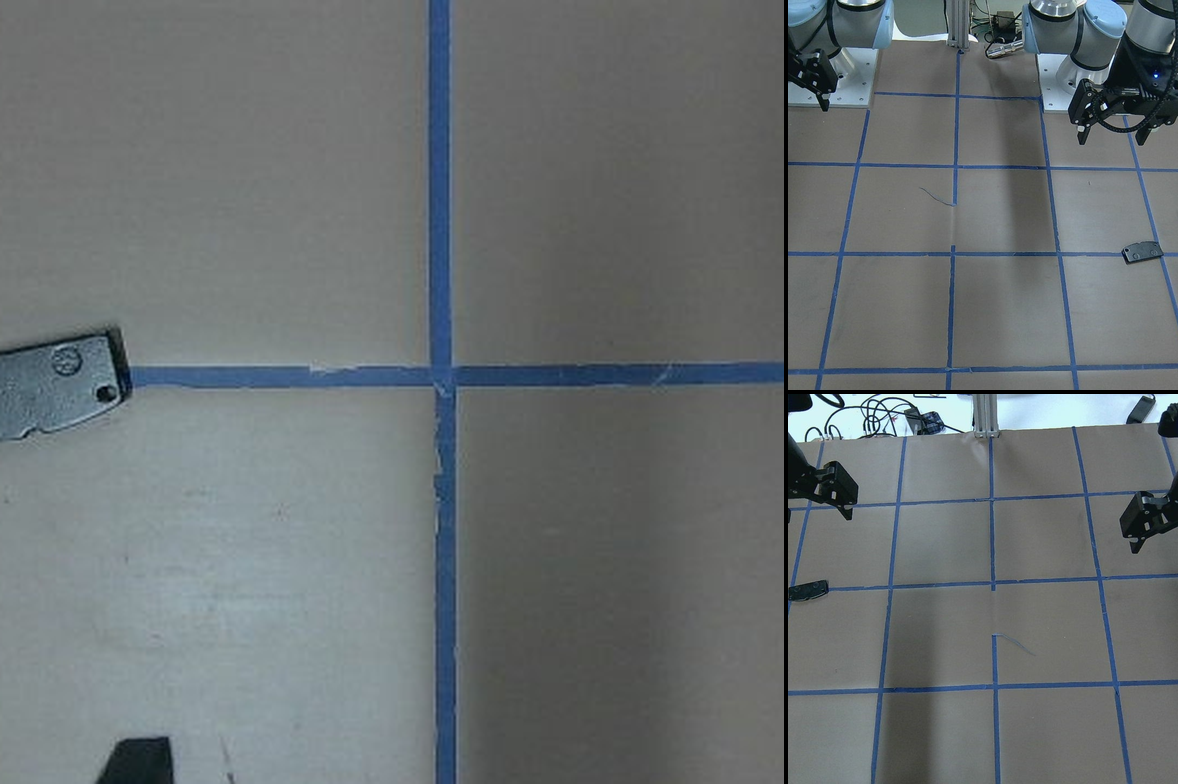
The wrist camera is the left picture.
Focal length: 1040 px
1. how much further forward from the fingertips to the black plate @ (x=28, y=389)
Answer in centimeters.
32.7
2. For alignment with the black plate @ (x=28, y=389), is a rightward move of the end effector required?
Nope.
